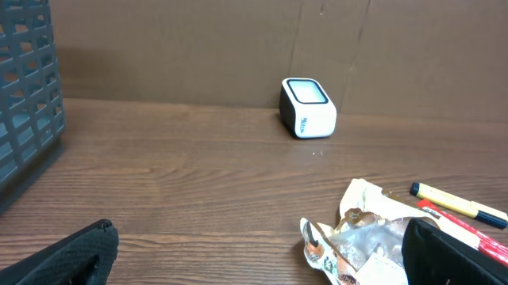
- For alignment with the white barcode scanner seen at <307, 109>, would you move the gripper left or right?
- right
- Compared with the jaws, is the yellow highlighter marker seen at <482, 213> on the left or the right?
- right
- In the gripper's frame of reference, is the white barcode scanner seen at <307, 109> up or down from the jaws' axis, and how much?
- 8.4 cm down
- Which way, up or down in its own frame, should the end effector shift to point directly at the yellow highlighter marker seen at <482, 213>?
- down
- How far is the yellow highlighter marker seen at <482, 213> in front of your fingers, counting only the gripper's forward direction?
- about 20.4 cm
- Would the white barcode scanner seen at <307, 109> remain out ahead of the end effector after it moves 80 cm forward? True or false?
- false
